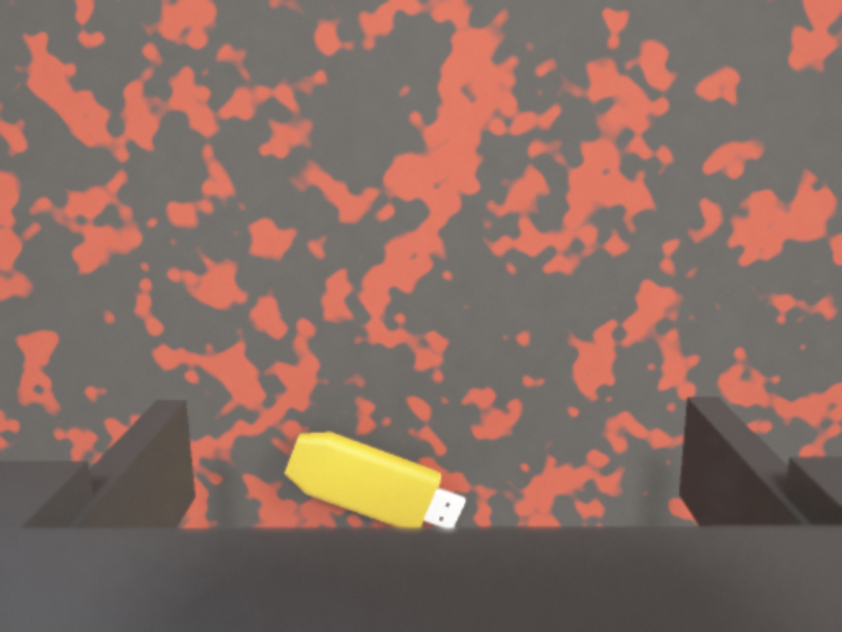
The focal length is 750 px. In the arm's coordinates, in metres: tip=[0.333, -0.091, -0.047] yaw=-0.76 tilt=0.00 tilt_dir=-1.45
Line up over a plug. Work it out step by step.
Plug: at (370, 481)
Spot straight below the gripper: (434, 390)
Error right in the picture ≈ -0.014 m
Error up in the picture ≈ -0.019 m
Picture right, in the arm's axes = (cos(yaw), sin(yaw)) = (cos(-0.76), sin(-0.76)) = (0.725, -0.689)
Picture up, in the arm's axes = (-sin(yaw), cos(yaw)) = (0.689, 0.725)
Move = error right × picture right + error up × picture up = -0.014 × (0.725, -0.689) + (-0.019) × (0.689, 0.725) = (-0.023, -0.004) m
New position = tip + move = (0.333, -0.091) + (-0.023, -0.004) = (0.310, -0.095) m
Distance to move = √((-0.023)² + (-0.004)²) = 0.023 m
Lined up before moving (within 0.02 m)? 0.023 ≥ 0.02, so no
